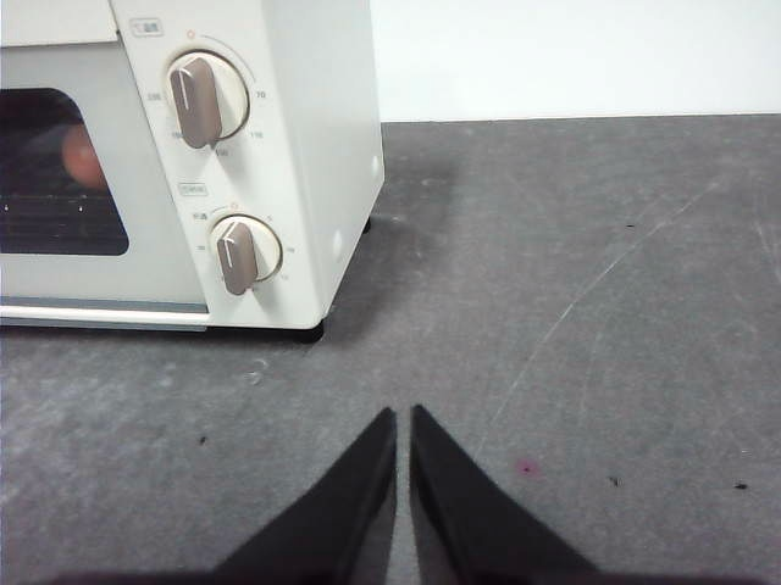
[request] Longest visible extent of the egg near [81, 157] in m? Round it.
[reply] 0.03 meters.
